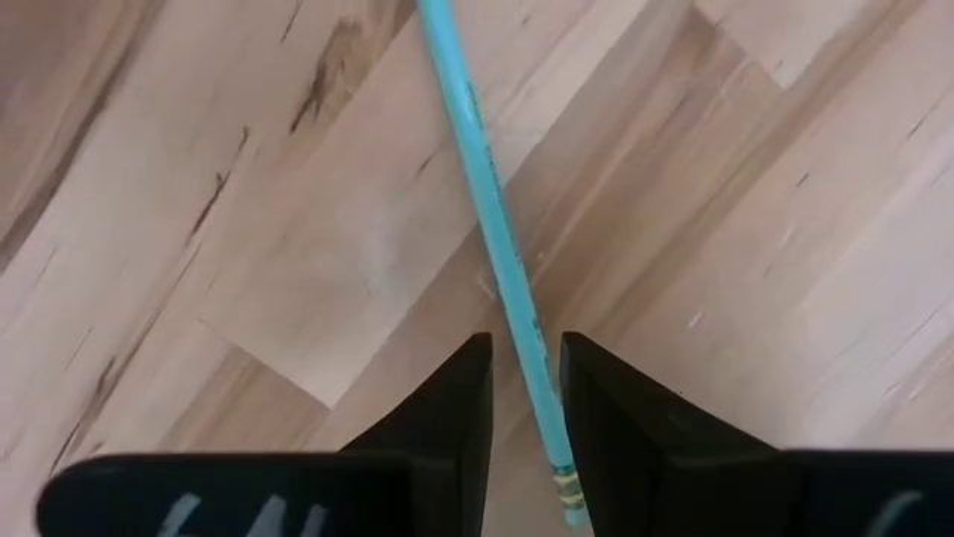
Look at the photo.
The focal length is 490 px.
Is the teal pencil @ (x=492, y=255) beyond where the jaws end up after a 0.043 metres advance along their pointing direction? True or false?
false
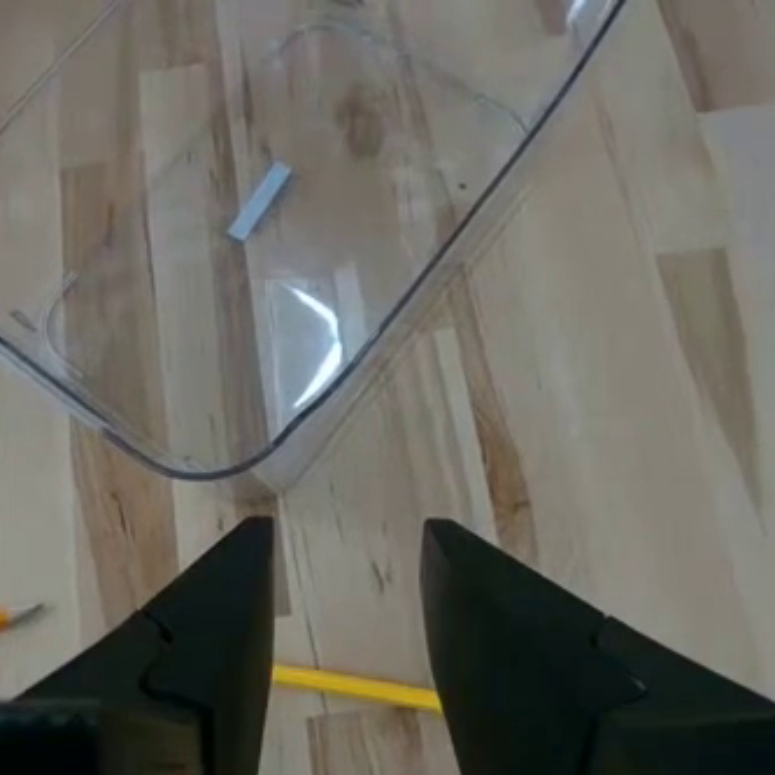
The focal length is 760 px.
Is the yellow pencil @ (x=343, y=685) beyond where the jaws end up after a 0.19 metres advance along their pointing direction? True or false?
false
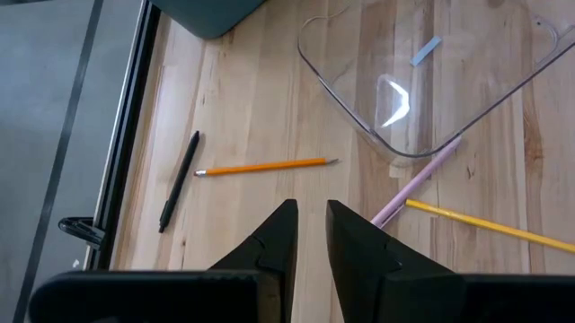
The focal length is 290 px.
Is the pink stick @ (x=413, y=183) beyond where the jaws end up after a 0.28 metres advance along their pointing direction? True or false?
false
